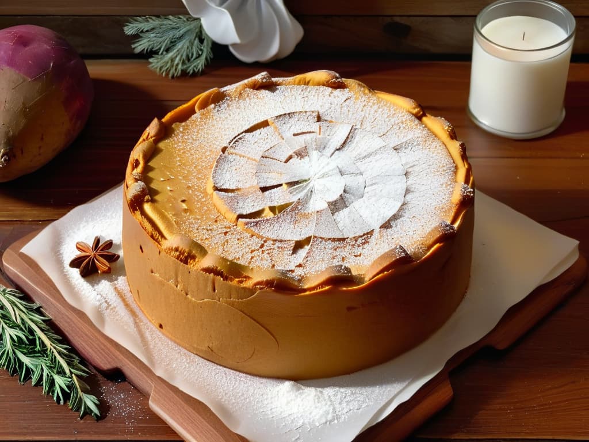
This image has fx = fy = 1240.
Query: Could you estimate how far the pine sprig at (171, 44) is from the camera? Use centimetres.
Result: 101.2 centimetres.
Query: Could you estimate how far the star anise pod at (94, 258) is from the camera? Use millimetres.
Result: 808 millimetres, roughly.
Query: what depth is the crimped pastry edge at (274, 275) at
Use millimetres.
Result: It's roughly 705 millimetres from the lens.
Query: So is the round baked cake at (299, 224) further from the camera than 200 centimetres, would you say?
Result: no
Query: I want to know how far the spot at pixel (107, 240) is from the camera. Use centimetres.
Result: 82.2 centimetres, roughly.
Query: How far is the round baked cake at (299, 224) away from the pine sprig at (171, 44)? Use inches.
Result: About 12.7 inches.
